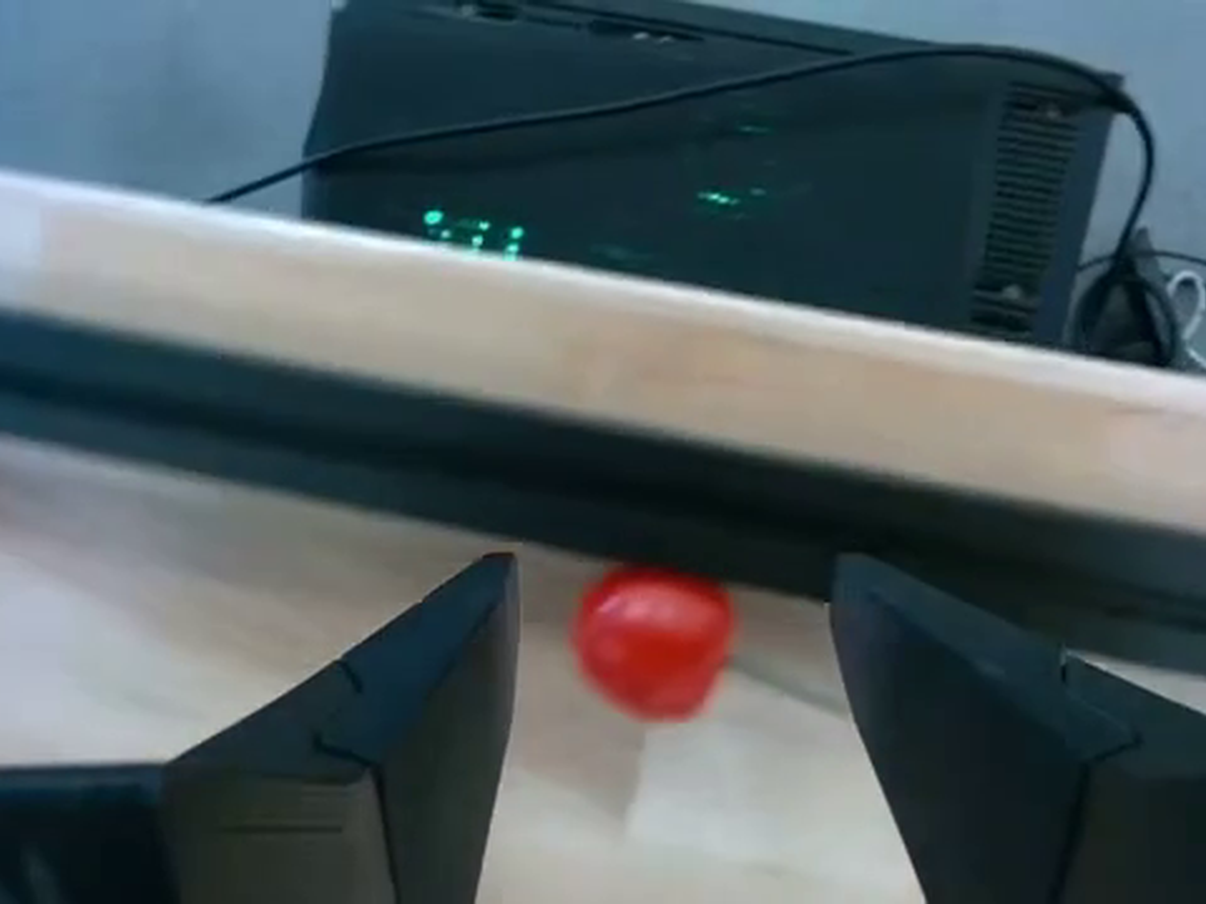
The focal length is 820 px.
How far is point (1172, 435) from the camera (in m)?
0.123
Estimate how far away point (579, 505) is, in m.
0.129
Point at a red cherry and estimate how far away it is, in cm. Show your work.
Location: (651, 639)
Edge pixels: (574, 624), (727, 662)
Size in pixels = √((727 − 574)² + (662 − 624)²) = 158 px
Actual size ≈ 2.5 cm
Depth = focal length × actual size ÷ size in pixels = 820 × 2.5 ÷ 158 = 13.0 cm
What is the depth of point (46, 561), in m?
0.156
